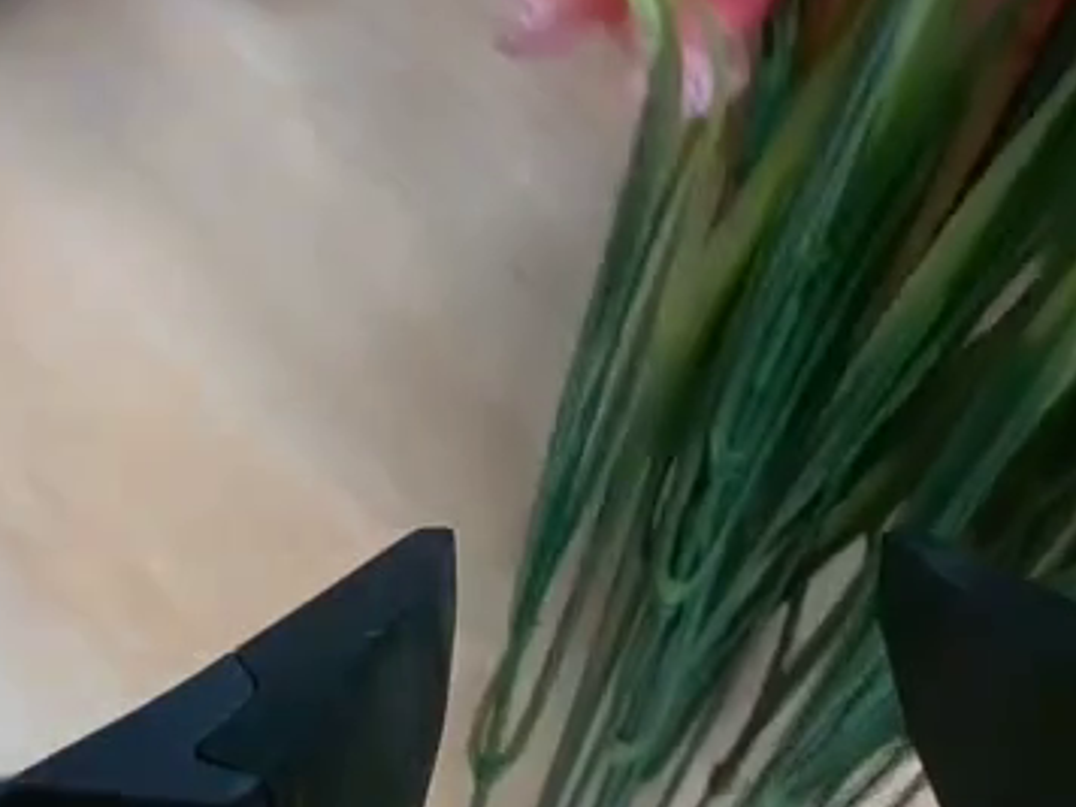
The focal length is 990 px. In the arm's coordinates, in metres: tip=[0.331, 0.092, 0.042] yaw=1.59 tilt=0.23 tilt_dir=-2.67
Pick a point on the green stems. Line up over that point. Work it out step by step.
Green stems: at (802, 530)
Where the gripper would land: (697, 503)
Gap right in the picture ≈ 0.015 m
Gap up in the picture ≈ -0.004 m
Picture right, in the arm's axes = (cos(yaw), sin(yaw)) = (cos(1.59), sin(1.59)) = (-0.019, 1.000)
Picture up, in the arm's axes = (-sin(yaw), cos(yaw)) = (-1.000, -0.019)
Move = gap right × picture right + gap up × picture up = 0.015 × (-0.019, 1.000) + (-0.004) × (-1.000, -0.019) = (0.004, 0.015) m
Target = tip + move = (0.331, 0.092) + (0.004, 0.015) = (0.335, 0.107) m
Distance to move = √(0.004² + 0.015²) = 0.016 m
Lined up to begin with (within 0.02 m)? 0.016 < 0.02, so yes
